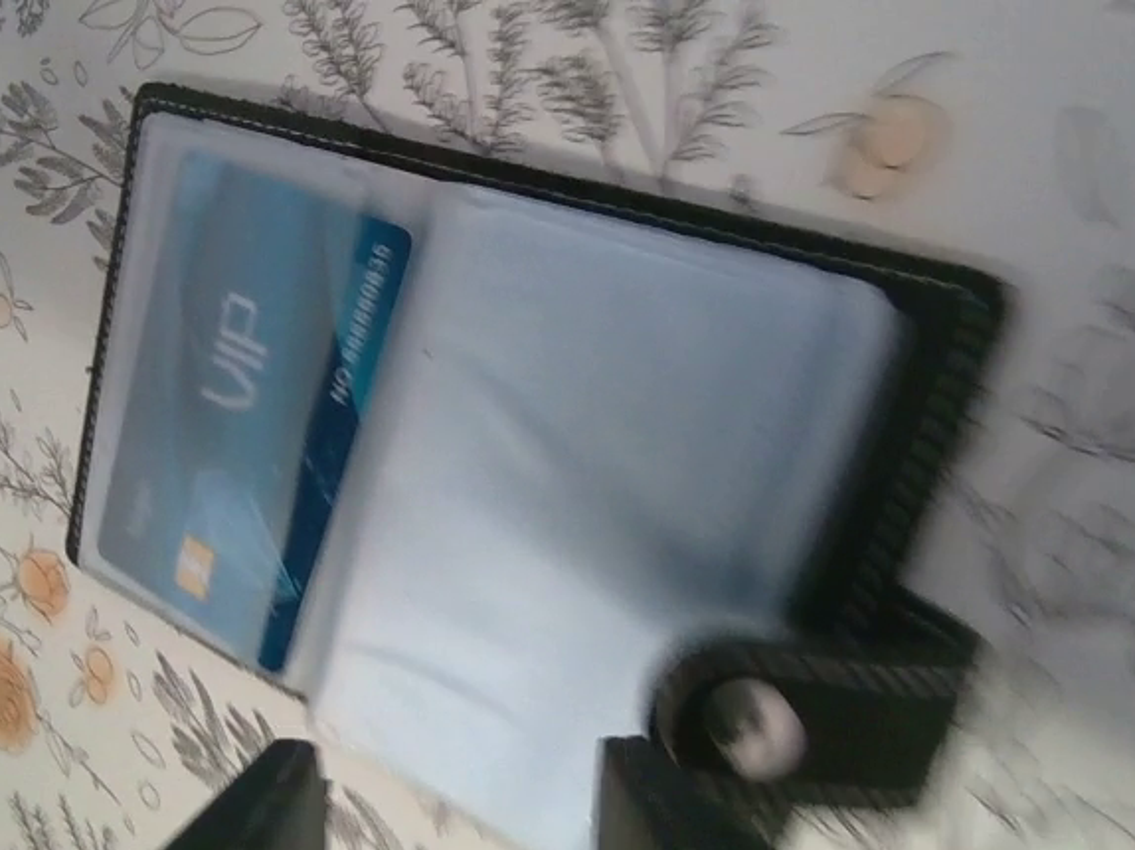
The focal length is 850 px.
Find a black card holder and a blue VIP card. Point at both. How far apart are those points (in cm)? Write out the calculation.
Black card holder: at (878, 661), depth ≈ 9.5 cm
Blue VIP card: at (279, 275), depth ≈ 14.8 cm
Offset in the image plane ≈ 9.6 cm
Depth offset = 14.8 - 9.5 = 5.3 cm
Straight-line distance = √(offset in the image plane² + depth offset²) = √(9.6² + 5.3²) = 11.0 cm
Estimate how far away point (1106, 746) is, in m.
0.106
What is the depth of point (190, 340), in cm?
16.0
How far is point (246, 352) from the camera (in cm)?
15.4
